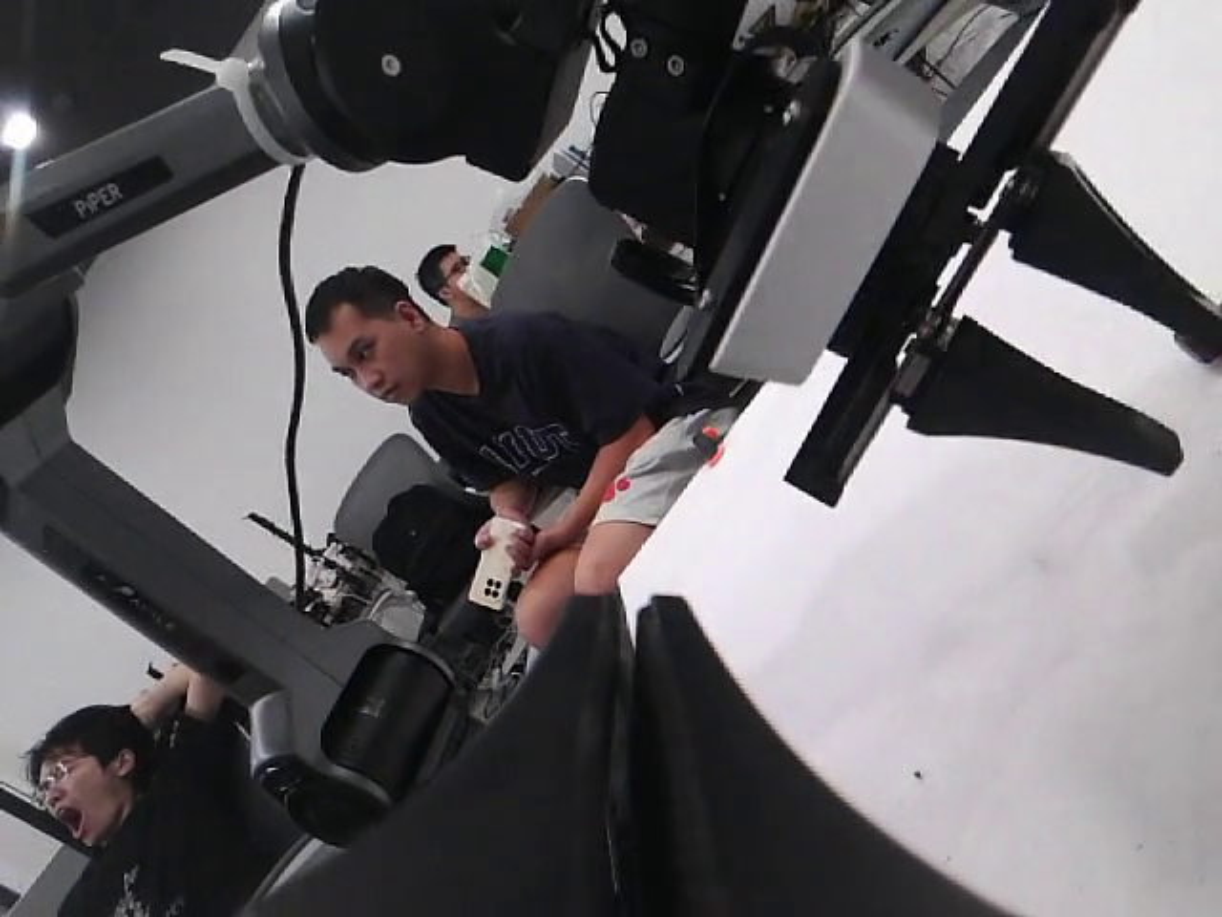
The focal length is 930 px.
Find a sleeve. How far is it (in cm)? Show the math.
Position in the image: (583, 371)
Edges: (526, 327), (641, 415)
Size in the image = sqrt((641 - 526)^2 + (415 - 327)^2) = 145 px
True size ≈ 28.9 cm
Distance from the camera = focal length * true size / size in the image = 930 * 28.9 / 145 = 185.4 cm
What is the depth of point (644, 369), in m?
1.880
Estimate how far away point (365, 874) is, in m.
0.063
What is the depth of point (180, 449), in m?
3.642
